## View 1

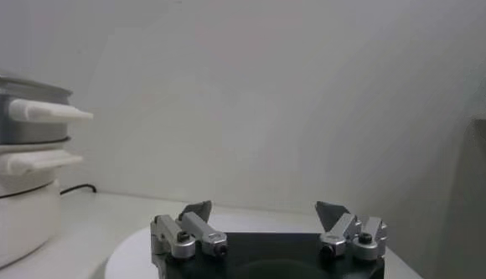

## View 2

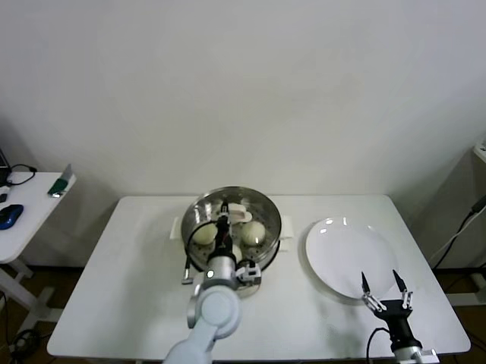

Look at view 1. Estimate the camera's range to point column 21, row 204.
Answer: 335mm
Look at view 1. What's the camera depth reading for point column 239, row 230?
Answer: 516mm
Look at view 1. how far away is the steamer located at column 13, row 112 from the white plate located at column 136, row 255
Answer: 215mm
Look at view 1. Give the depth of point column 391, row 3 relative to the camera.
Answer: 603mm
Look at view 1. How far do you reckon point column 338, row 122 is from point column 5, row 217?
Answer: 602mm
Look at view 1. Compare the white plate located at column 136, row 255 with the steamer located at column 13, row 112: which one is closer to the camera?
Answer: The steamer
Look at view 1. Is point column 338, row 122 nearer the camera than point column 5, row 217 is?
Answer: No
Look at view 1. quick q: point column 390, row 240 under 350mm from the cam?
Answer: No
